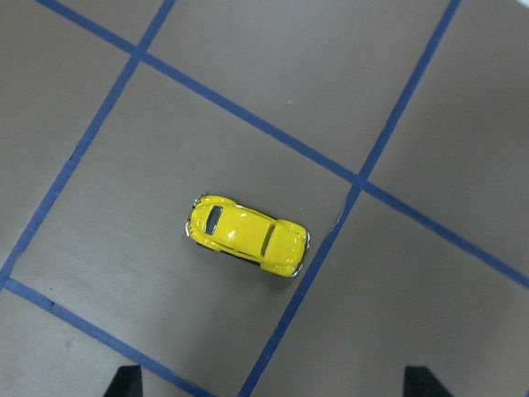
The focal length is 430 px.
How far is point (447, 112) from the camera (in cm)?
40.9
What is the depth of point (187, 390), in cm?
37.5
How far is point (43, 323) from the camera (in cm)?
36.8
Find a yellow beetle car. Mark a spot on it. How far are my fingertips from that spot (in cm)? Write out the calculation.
Where the fingertips would meet: at (269, 376), depth ~ 16.0 cm
Yellow beetle car: at (275, 244), depth ~ 36.3 cm
Forward = object depth - fingertip depth = 36.3 - 16.0 = 20.3 cm
Right of the fingertips ~ 2.0 cm
Down from the fingertips ~ -3.9 cm
Distance = sqrt(forward**2 + right**2 + down**2) = sqrt(20.3**2 + 2.0**2 + (-3.9)**2) = 20.8 cm
